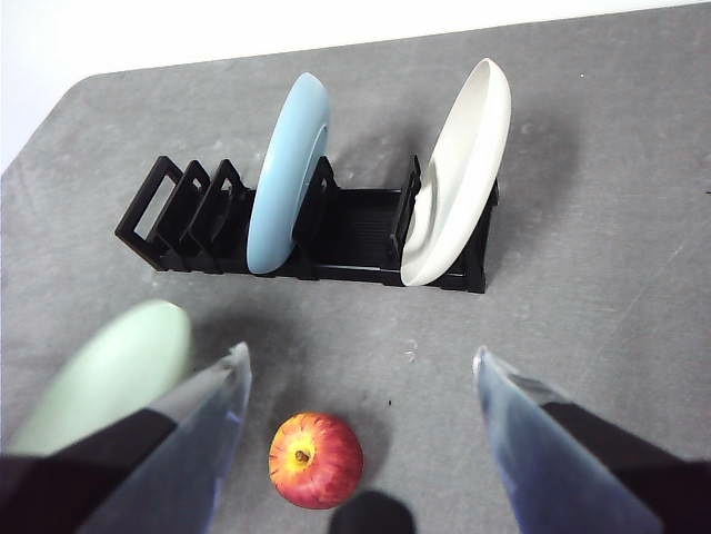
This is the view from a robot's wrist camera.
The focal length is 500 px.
Between the apple at x=317, y=458 and point x=22, y=88, the one that comes first in depth is the apple at x=317, y=458.
The nearer to the camera, of point x=431, y=332 and point x=536, y=514, is point x=536, y=514.
Point x=181, y=106 has a depth from the camera of 0.79 m.
The distance between the lens and point x=397, y=124 is 0.63 m.
Of point x=681, y=508 and point x=517, y=323, the camera is closer to point x=681, y=508.
The 3D distance between the apple at x=317, y=458 and point x=397, y=124 comes to 0.42 m.
